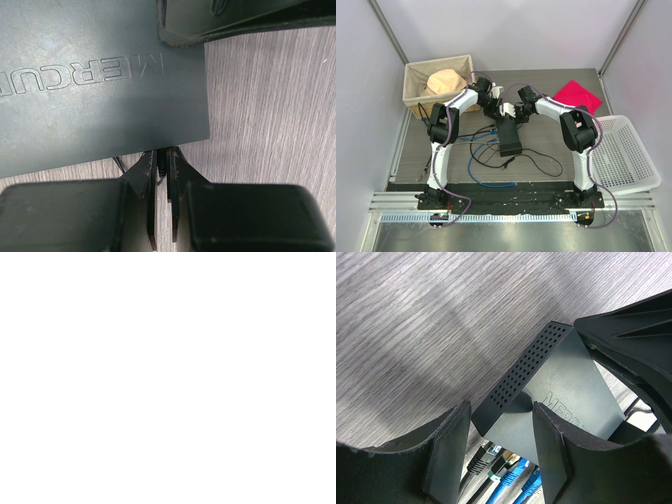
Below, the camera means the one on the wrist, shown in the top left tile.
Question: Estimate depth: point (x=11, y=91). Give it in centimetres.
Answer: about 10.2 centimetres

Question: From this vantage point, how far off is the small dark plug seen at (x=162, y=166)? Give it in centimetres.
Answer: about 12.5 centimetres

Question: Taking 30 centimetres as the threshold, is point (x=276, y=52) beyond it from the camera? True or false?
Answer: false

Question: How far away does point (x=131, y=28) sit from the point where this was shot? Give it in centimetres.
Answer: about 10.3 centimetres

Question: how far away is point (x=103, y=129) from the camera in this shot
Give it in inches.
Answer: about 4.5 inches

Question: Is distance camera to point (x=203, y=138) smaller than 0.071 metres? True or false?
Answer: false

